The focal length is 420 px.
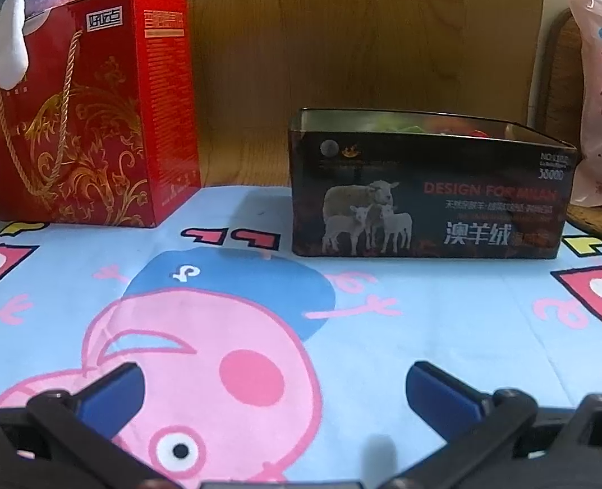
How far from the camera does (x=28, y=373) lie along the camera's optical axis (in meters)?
0.173

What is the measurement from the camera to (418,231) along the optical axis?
0.878ft

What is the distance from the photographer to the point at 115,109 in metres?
0.288

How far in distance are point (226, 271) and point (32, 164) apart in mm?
228

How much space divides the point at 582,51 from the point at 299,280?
393mm

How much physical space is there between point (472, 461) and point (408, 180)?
0.680ft

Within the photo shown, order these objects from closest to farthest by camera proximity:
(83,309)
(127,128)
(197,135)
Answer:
(83,309)
(127,128)
(197,135)

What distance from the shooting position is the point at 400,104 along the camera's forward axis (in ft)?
1.332

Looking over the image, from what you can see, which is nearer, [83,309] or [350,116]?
[83,309]

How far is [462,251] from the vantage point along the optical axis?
0.272m

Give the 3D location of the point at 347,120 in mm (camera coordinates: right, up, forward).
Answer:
(42, 110, 357)

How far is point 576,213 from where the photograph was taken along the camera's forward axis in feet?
1.130

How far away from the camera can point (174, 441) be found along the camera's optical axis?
14.7cm

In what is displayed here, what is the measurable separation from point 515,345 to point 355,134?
5.89 inches

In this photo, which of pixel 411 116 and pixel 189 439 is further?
pixel 411 116

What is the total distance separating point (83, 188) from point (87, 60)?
11.1cm

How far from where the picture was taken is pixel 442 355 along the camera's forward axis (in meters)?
0.190

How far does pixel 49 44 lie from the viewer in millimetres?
268

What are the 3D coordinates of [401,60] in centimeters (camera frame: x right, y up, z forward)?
(10.1, 18.3, 37.9)

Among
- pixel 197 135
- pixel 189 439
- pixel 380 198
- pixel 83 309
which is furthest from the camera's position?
pixel 197 135

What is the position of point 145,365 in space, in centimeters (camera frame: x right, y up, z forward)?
(-7.4, -5.7, 18.4)

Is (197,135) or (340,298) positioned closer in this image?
(340,298)

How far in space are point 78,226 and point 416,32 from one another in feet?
1.196
